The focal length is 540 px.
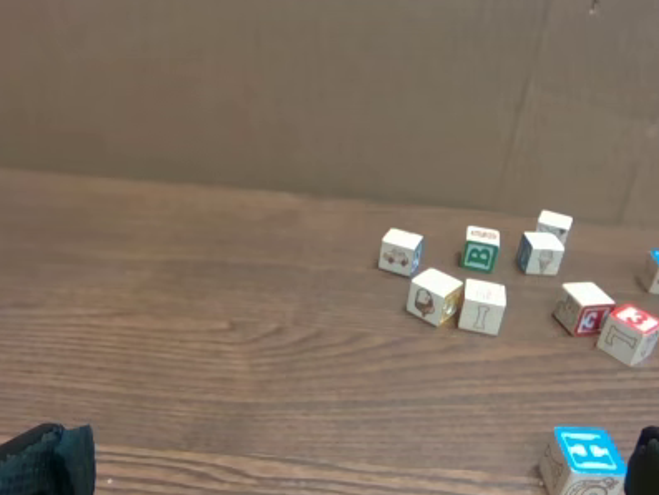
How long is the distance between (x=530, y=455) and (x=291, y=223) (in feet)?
1.09

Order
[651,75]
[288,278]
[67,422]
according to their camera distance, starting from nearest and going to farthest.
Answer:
[67,422] < [288,278] < [651,75]

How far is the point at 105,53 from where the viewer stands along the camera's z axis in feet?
1.97

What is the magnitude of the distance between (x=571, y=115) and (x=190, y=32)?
418 mm

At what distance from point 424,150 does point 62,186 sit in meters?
0.41

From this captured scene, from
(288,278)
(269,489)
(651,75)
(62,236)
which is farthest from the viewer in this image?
(651,75)

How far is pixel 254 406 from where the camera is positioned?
0.33 meters

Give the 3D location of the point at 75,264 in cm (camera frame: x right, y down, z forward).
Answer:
(-21.8, 1.5, 46.6)

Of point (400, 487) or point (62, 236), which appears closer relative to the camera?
point (400, 487)

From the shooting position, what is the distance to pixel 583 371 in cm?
37.7

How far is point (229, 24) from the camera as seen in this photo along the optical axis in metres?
0.57

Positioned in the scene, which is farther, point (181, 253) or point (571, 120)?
point (571, 120)

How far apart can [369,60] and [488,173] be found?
0.19 meters

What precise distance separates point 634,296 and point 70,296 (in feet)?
1.57

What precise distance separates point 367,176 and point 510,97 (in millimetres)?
178

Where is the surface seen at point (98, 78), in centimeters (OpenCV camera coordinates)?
(-25.9, -18.9, 61.6)

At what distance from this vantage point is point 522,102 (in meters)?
0.58

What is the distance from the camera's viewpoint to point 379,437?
1.031ft

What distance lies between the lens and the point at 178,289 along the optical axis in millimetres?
442

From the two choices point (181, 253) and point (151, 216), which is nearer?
point (181, 253)

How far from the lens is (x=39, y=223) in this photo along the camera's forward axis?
0.53 m

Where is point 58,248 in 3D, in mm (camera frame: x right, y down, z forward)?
(-244, 1, 490)

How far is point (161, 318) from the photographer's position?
406mm
